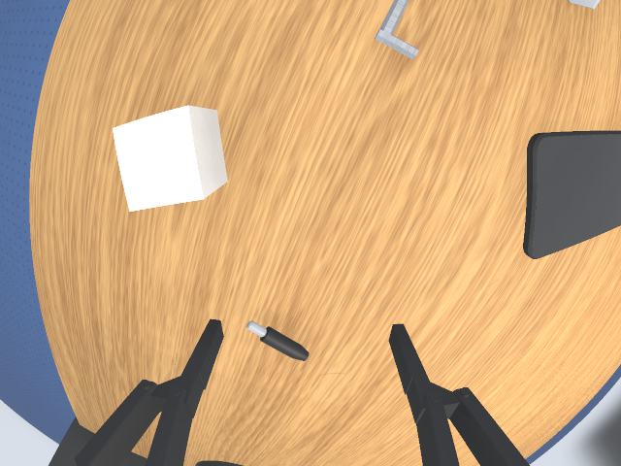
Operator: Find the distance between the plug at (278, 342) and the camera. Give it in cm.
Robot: Around 14.7 cm
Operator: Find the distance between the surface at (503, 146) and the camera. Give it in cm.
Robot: Around 11.9 cm
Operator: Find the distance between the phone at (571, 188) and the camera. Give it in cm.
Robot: Around 11.8 cm
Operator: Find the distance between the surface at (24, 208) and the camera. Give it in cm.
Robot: Around 82.0 cm
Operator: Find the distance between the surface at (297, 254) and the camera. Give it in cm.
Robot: Around 13.8 cm
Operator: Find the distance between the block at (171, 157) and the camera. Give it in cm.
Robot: Around 8.8 cm
